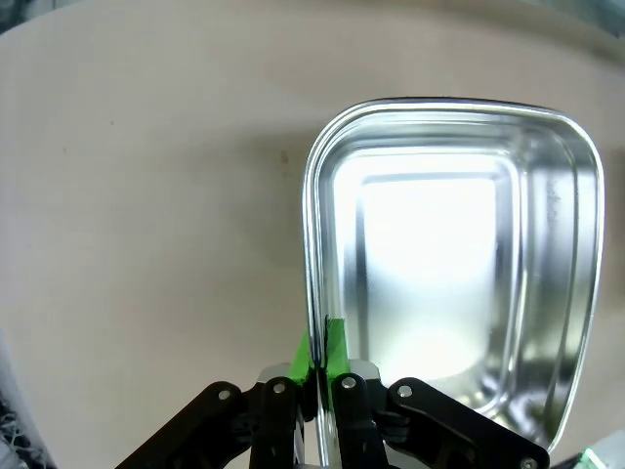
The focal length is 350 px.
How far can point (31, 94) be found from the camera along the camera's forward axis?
0.755 ft

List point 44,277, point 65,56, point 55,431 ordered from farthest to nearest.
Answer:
point 55,431 > point 44,277 > point 65,56

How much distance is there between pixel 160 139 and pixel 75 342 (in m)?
0.203

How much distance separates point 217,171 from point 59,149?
0.149m

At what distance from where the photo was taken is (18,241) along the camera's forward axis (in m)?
0.250

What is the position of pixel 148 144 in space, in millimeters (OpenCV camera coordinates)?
(-129, -75, 252)

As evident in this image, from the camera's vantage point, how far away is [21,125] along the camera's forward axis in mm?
234

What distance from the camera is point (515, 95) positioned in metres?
0.273

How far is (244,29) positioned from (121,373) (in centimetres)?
31.7

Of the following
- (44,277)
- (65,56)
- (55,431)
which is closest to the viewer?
(65,56)

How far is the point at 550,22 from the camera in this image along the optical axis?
10.40 inches

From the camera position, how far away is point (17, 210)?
246 millimetres

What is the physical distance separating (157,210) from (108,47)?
15.1 centimetres

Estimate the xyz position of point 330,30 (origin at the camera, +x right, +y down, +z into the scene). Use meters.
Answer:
(0.014, -0.168, 0.251)

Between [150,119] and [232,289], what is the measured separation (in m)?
0.151

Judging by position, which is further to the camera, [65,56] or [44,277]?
[44,277]

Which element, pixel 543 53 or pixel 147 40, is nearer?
pixel 147 40

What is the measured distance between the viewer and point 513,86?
0.892 ft

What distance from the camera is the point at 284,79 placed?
25.4cm

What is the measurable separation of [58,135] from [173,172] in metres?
0.119

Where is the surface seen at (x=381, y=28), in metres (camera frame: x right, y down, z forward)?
(0.057, -0.174, 0.254)

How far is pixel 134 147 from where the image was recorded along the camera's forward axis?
25.1cm
